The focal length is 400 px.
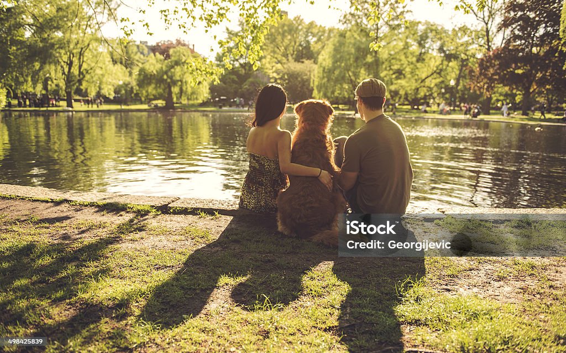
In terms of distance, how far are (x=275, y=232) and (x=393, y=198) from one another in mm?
1380

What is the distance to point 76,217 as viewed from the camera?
16.7 feet

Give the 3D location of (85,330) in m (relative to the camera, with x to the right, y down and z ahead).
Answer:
(-1.29, 1.00, 2.60)

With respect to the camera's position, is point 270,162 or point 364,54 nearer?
point 270,162

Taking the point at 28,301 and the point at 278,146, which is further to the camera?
the point at 278,146

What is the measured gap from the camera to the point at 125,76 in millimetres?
44031

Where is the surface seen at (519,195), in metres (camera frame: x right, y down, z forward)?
(5.18, 0.40, 8.72)

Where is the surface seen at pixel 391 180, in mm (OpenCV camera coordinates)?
(1149, 38, 4223)

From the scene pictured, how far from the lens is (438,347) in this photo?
2.44 metres

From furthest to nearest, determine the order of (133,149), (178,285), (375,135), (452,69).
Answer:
(452,69) > (133,149) > (375,135) > (178,285)

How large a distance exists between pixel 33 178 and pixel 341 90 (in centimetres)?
4181

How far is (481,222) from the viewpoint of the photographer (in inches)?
200

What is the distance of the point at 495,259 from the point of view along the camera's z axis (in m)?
3.90

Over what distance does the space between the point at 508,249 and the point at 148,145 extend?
1456 centimetres

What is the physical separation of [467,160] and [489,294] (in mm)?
11303

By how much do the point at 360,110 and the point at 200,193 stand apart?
5.11 m

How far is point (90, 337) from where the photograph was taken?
252 cm

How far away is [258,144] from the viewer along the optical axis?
4.79 meters

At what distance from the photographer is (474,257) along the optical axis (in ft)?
13.1

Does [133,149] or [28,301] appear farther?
[133,149]

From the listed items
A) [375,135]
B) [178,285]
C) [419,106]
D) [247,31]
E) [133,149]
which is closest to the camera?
[178,285]

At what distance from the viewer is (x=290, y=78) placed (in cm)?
5988

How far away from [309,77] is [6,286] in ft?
195
